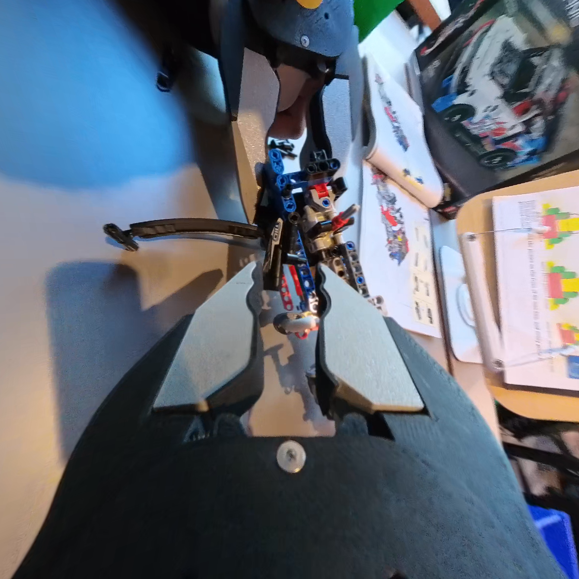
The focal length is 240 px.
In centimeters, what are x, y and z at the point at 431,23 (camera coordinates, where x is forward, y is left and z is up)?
(62.3, -36.4, 68.2)

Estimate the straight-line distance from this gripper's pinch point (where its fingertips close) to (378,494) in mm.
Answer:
121

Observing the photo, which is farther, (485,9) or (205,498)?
(485,9)

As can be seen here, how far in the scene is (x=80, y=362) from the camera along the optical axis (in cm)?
14.8

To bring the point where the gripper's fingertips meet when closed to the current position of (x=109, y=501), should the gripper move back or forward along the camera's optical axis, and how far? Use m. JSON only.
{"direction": "back", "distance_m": 0.109}

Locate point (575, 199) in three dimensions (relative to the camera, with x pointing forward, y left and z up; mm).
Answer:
(346, -407, 128)

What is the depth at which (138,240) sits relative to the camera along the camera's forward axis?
0.588 ft

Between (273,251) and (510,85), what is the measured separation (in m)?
0.614

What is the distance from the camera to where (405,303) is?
0.368 metres

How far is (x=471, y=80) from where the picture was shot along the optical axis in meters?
0.498

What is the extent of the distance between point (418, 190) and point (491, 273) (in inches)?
7.13

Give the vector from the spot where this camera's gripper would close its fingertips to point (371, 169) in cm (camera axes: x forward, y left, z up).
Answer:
(23.3, -13.0, 17.7)

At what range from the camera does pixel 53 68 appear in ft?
0.559

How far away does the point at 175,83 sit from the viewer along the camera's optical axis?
0.222m

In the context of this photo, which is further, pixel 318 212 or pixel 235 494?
pixel 318 212

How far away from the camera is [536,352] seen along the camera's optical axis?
34.0 centimetres

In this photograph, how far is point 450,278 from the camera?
480mm

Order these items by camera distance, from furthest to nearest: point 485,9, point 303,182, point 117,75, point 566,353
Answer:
point 485,9
point 566,353
point 117,75
point 303,182

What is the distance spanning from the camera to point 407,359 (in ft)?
0.250

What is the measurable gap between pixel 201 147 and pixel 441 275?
46.2 cm

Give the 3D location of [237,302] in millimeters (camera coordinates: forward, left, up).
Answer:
(101, 21, -5)

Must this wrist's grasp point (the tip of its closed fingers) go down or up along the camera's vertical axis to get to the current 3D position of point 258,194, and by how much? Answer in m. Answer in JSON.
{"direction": "up", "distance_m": 0.052}

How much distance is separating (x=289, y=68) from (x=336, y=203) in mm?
169

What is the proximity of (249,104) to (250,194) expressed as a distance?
0.172ft

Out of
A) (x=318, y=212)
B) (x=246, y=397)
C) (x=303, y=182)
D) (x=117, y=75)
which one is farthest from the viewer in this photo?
(x=117, y=75)

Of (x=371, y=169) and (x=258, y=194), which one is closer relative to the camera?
(x=258, y=194)

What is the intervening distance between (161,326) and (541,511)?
1.547 feet
